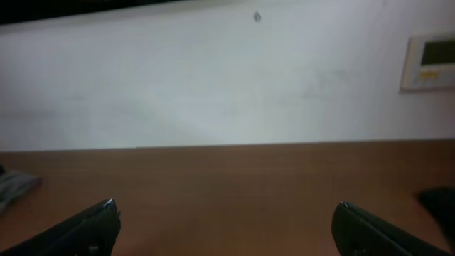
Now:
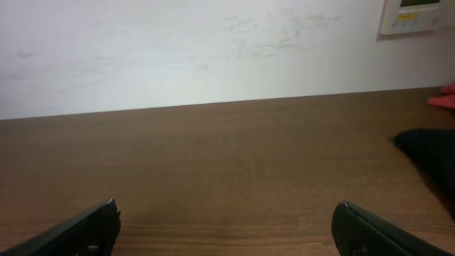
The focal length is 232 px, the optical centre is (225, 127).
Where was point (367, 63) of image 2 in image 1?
[390, 114]
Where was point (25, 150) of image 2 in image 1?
[73, 181]
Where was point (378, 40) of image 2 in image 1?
[400, 93]
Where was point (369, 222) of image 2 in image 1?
on the gripper
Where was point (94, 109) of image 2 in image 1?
[130, 144]
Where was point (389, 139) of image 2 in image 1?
[414, 195]
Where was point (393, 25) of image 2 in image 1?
[415, 81]
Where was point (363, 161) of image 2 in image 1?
[385, 217]
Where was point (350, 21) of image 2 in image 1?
[371, 76]
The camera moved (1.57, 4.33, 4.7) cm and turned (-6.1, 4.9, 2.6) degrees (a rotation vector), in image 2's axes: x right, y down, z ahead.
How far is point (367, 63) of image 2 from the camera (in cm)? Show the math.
In image 1: (390, 114)
Lens distortion: small
Without the rotation = (390, 114) rotated by (6.1, -4.9, -2.6) degrees = (362, 84)
Parallax in y = 84 - 63 = 21 px
Pixels from centre = 84 - 127 = -43 px
Depth = (focal length × move down - pixels from centre × move ahead) / parallax = (232 × 4.33 - (-43) × 4.7) / 21 = (1004.56 - (-202.1)) / 21 = 1206.66 / 21 = 57.5 cm
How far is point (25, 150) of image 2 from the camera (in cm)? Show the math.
In image 1: (73, 181)
Lens distortion: small
Without the rotation = (73, 181) rotated by (6.1, -4.9, -2.6) degrees = (49, 166)
Parallax in x = 49 - 25 = 24 px
Pixels from centre = 49 - 225 = -176 px
Depth = (focal length × move right - pixels from centre × move ahead) / parallax = (232 × 1.57 - (-176) × 4.7) / 24 = (364.24 - (-827.2)) / 24 = 1191.44 / 24 = 49.6 cm
